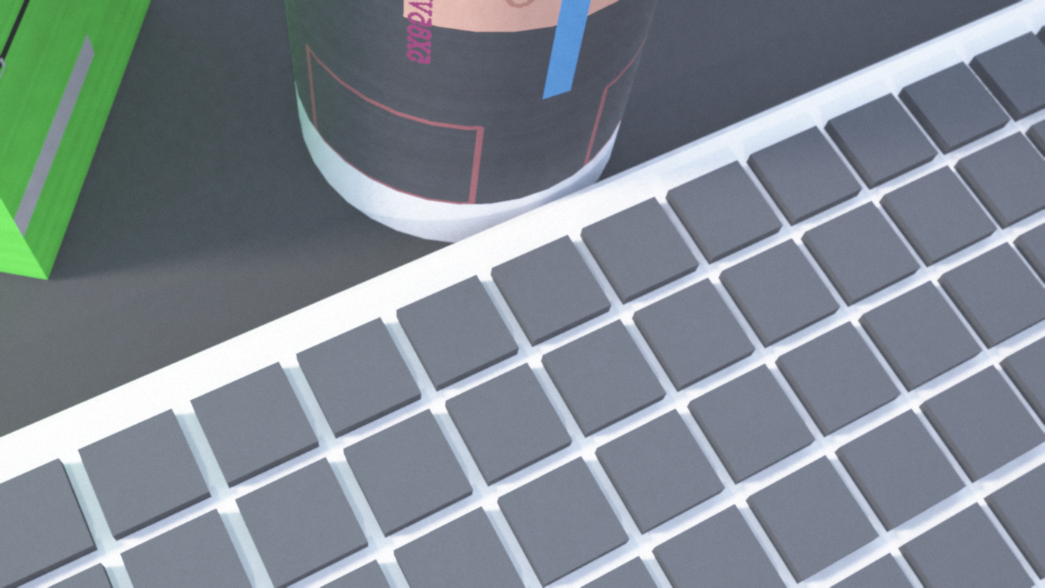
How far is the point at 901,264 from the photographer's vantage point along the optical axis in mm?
222

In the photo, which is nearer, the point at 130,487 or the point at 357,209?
the point at 130,487

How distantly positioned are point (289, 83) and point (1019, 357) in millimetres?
153

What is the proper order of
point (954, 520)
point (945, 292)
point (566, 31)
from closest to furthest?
point (566, 31) < point (954, 520) < point (945, 292)

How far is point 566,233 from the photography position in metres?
0.221

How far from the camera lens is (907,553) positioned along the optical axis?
198 millimetres

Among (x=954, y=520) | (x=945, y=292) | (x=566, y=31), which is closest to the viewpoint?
(x=566, y=31)

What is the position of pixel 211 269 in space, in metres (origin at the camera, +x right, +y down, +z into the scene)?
(-0.059, -0.005, 0.226)

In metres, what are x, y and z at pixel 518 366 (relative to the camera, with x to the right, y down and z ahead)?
(-0.001, 0.013, 0.205)

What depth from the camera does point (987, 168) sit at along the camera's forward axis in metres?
0.234

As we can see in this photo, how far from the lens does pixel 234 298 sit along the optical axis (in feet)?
0.735

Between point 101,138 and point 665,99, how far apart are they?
117 millimetres

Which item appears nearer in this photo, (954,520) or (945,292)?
(954,520)

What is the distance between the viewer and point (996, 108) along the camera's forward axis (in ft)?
0.789

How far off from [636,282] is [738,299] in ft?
0.063

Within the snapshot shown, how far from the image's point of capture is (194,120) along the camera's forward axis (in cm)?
24.0

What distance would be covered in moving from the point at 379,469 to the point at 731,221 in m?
0.081

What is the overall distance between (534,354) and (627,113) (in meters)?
0.068

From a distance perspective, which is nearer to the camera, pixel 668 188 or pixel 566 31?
pixel 566 31

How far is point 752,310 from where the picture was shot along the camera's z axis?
0.704 feet

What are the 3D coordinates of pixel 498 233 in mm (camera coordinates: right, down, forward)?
(-4, -11, 220)

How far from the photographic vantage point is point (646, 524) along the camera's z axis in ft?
0.640

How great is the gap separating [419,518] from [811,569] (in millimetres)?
65
